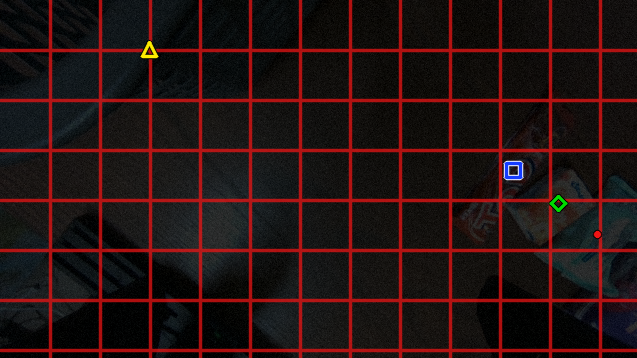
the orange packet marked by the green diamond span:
7.7 cm
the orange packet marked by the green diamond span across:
5.4 cm
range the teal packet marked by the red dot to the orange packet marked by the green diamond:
5.3 cm
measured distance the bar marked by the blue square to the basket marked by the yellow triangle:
35.2 cm
